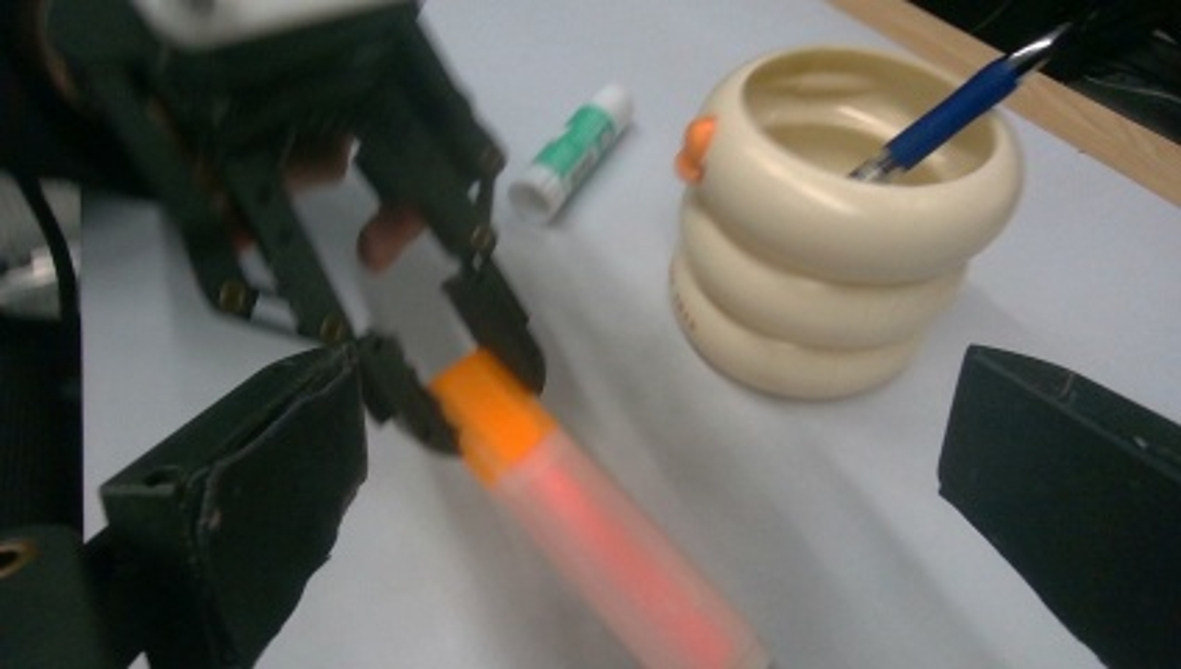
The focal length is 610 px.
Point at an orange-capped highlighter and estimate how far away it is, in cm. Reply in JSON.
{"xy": [669, 617], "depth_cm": 14.7}
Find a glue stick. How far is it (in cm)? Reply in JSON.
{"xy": [566, 160], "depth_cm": 29.5}
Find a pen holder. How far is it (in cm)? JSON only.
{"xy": [823, 257], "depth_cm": 17.4}
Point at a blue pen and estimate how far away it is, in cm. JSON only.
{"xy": [987, 90], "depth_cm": 17.9}
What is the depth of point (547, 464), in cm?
16.3
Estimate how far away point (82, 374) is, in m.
0.252
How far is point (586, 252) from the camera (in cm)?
28.9
